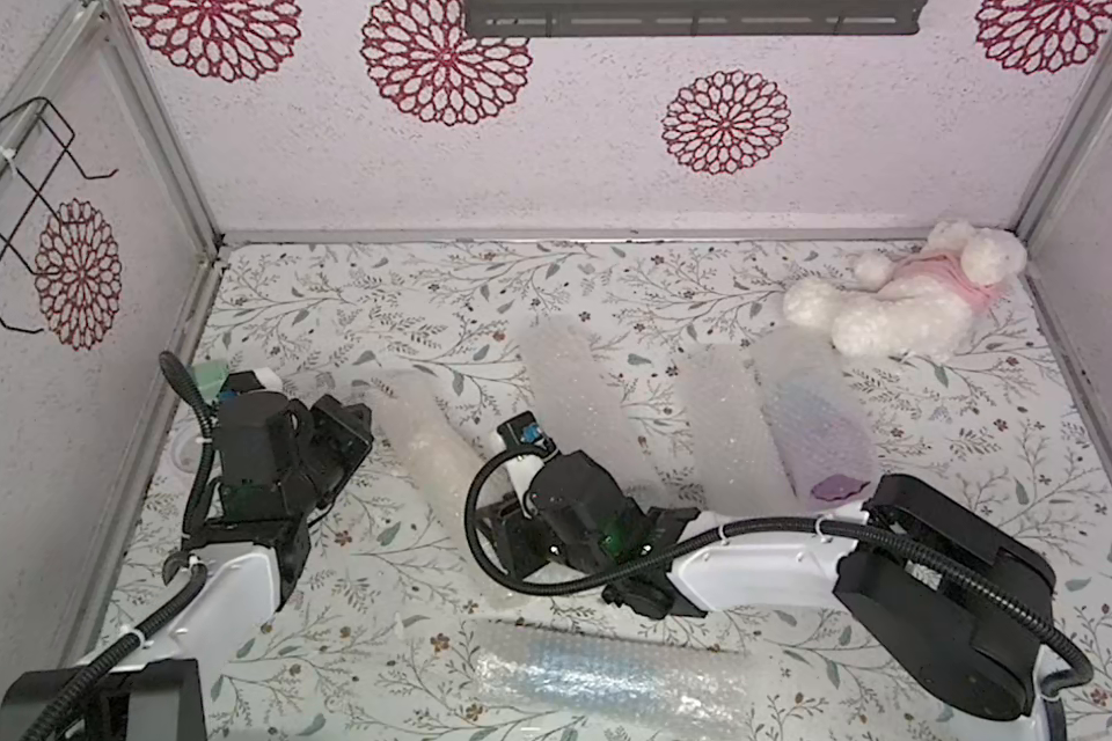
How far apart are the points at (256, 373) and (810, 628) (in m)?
0.609
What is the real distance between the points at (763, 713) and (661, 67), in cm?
74.4
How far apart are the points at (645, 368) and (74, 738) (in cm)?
74.7
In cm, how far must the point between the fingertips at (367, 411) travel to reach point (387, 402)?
9.4
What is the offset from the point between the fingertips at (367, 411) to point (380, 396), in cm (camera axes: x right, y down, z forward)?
-0.9, -0.7, 9.9
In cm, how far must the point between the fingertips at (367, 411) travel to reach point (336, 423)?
11.2
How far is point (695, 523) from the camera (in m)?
0.680
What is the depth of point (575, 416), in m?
0.954
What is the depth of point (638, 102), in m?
1.120
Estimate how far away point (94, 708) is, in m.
0.461
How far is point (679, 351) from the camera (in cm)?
111.3
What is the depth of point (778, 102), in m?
1.128
